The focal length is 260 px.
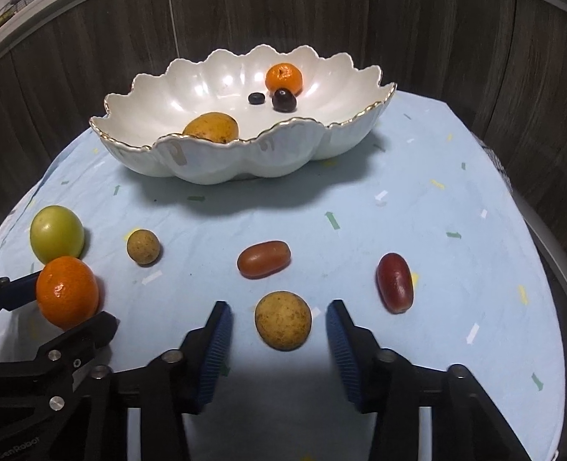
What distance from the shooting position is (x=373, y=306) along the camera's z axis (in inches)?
5.01

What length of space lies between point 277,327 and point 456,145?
283 millimetres

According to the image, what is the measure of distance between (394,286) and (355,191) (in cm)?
8.9

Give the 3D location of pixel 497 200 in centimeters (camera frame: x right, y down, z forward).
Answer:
(19.9, -3.0, 17.8)

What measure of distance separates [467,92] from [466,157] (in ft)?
0.658

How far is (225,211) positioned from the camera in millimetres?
178

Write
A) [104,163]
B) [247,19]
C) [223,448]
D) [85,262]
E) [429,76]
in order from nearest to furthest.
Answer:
[223,448], [85,262], [104,163], [429,76], [247,19]

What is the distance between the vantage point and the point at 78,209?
0.610ft

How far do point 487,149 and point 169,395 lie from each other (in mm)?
391

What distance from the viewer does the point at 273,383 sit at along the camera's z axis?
0.103m

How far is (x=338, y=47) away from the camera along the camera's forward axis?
0.500 m

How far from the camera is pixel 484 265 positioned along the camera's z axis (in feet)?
0.450

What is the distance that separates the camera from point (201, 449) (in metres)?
0.079

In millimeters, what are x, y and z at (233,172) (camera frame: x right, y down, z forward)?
(-32, -37, 160)

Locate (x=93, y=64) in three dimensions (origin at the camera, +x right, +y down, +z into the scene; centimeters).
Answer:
(-39.5, -35.6, 34.4)

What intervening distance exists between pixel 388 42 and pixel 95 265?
64.2 centimetres

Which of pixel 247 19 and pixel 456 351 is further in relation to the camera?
pixel 247 19

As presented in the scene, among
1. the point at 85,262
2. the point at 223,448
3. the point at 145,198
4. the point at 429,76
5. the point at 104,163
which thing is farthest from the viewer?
the point at 429,76

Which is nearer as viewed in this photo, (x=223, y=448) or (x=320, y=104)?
(x=223, y=448)

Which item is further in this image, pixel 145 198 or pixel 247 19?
pixel 247 19

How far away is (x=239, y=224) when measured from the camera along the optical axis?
17.0 cm

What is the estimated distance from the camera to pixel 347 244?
0.156 meters

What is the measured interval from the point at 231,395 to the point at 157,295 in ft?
0.235
